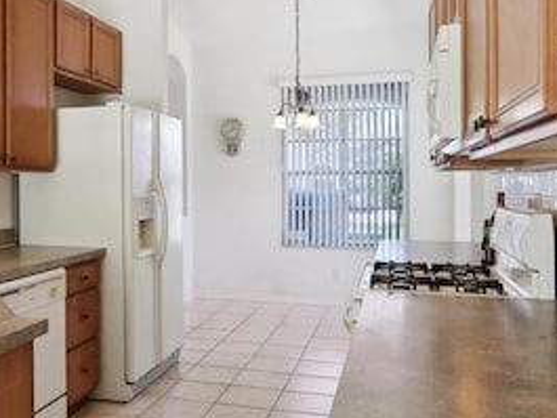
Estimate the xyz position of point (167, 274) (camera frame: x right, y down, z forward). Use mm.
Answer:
(-751, 430, 4207)

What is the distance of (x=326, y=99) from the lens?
694 centimetres

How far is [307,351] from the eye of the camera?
16.5 feet

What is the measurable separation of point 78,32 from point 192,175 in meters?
3.37

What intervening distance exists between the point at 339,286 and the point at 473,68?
5.34m

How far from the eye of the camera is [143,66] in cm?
449

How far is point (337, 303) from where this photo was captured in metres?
6.85

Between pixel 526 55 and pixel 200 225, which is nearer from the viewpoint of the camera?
pixel 526 55

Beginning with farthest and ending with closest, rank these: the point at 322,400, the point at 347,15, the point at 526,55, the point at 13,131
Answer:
the point at 347,15, the point at 322,400, the point at 13,131, the point at 526,55

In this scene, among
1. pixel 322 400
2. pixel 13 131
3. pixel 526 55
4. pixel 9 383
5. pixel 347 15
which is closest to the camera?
pixel 526 55

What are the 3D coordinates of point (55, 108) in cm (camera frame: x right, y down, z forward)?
(-136, -61, 376)

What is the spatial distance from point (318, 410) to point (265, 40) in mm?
4451

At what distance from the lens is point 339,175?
22.8 feet

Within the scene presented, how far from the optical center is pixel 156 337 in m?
4.02

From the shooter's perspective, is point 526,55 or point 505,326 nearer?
point 526,55

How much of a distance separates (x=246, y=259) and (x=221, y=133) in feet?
4.66

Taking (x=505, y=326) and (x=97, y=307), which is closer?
(x=505, y=326)

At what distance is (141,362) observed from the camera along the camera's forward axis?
12.5ft

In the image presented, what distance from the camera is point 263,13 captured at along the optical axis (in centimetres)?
625

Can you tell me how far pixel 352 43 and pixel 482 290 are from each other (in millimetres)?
4913

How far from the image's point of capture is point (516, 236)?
90.7 inches

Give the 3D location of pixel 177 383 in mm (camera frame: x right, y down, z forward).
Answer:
(-662, 1116, 4099)

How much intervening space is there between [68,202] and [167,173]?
2.40 feet
